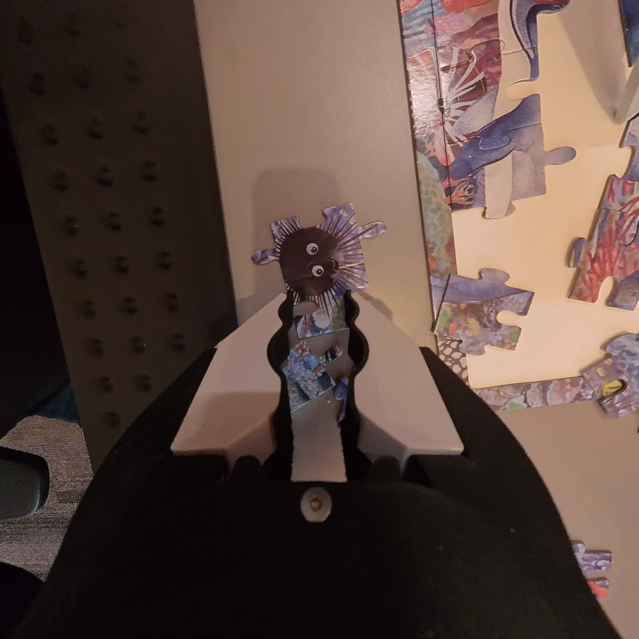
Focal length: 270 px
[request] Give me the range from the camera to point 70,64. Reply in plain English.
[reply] Measured from the camera, point 70,64 is 12.5 centimeters away.
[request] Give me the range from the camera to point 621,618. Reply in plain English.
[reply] Measured from the camera, point 621,618 is 17.6 centimeters away.
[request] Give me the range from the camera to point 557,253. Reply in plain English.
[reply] Measured from the camera, point 557,253 is 14.5 centimeters away.
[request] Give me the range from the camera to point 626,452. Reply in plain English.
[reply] Measured from the camera, point 626,452 is 15.9 centimeters away.
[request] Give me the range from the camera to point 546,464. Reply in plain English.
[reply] Measured from the camera, point 546,464 is 16.3 centimeters away.
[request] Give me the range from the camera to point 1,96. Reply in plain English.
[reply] Measured from the camera, point 1,96 is 13.1 centimeters away.
